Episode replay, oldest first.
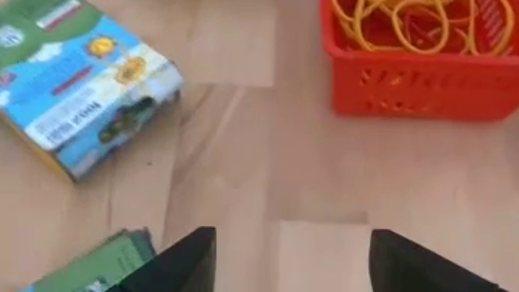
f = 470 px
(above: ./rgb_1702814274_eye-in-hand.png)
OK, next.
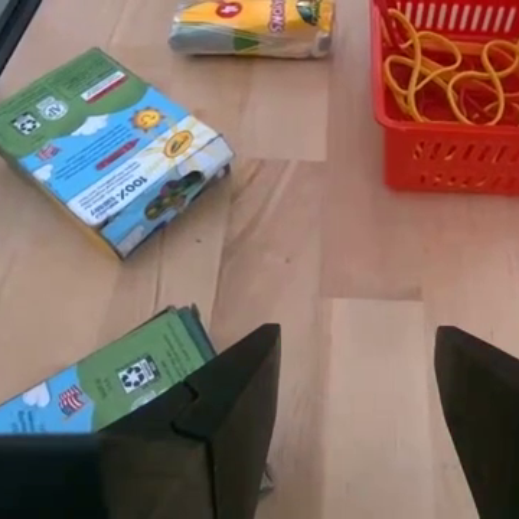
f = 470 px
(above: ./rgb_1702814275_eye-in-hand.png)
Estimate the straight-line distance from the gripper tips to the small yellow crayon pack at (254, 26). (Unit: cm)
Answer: about 22.4 cm
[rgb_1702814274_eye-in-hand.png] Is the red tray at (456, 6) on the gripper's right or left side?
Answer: right
